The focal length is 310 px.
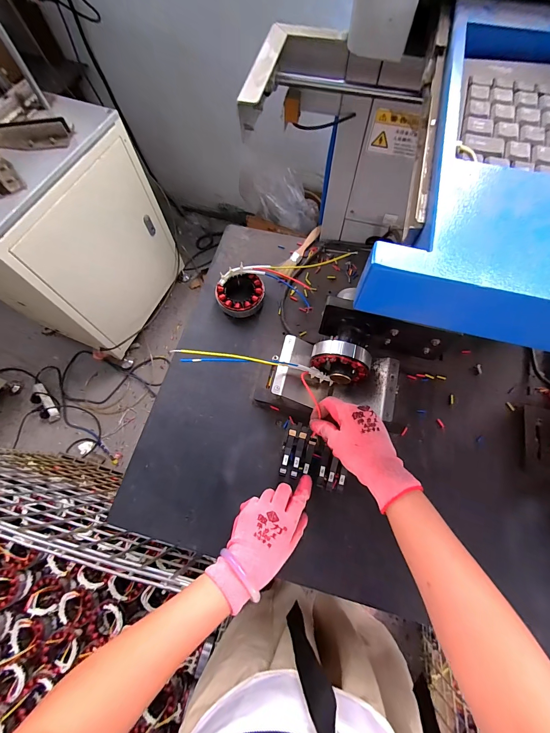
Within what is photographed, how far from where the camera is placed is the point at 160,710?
68.9 cm

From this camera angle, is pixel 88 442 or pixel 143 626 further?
pixel 88 442

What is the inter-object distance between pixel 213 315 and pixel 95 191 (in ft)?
2.207

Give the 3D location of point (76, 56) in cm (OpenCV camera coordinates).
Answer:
(-70.1, -109.3, 109.0)

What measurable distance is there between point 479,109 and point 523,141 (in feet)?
0.142

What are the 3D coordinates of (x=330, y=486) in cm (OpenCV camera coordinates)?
(8.3, 17.9, 46.1)

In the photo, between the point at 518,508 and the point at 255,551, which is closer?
the point at 255,551

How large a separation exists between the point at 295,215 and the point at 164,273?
1.960ft

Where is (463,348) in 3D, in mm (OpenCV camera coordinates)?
(336, -31, 552)

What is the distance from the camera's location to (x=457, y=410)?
513mm

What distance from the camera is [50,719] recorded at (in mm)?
271

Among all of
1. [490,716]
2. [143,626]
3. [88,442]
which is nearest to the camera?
[490,716]

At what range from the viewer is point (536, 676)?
0.222m

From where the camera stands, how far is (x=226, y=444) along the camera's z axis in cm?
50.1

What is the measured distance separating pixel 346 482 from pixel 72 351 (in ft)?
4.679

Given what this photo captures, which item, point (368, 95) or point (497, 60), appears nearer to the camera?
point (497, 60)

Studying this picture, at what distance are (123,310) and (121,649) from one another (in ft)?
3.586

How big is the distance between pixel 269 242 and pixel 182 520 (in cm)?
53.2

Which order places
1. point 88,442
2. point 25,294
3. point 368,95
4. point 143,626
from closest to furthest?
point 143,626, point 368,95, point 25,294, point 88,442

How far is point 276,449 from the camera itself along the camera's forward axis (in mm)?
501

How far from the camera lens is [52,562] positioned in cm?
79.6

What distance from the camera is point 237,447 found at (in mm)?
501

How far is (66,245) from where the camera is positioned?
894 mm
